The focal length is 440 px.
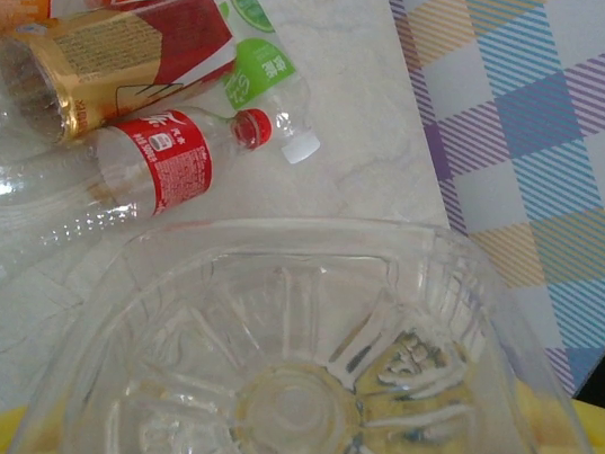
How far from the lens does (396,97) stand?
1.897 ft

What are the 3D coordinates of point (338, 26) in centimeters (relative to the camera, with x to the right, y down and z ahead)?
(4.3, -23.9, 52.3)

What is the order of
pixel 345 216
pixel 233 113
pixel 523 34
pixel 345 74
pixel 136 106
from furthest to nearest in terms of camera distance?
1. pixel 523 34
2. pixel 345 74
3. pixel 345 216
4. pixel 233 113
5. pixel 136 106

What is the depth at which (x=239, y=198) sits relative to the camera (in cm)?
37.2

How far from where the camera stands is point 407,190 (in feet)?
1.811

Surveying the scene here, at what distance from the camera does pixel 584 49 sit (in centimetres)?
53.2

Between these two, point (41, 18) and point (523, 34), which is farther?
point (523, 34)

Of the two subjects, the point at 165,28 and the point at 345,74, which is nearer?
the point at 165,28

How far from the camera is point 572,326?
23.10 inches

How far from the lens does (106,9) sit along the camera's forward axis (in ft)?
0.863

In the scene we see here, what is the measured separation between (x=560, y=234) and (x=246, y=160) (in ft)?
1.437

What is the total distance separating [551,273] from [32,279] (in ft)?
1.963

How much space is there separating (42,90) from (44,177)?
55mm

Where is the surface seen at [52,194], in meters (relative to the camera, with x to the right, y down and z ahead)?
(-0.152, -0.020, 0.265)

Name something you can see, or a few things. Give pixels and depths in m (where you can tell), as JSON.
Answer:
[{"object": "checked cloth", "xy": [548, 97], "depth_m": 0.566}, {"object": "clear bottle", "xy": [300, 344]}, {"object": "counter", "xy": [367, 118], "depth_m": 0.525}]

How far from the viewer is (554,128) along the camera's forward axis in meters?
0.567

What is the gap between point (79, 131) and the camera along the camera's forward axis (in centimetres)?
25.1

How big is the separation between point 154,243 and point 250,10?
0.196m
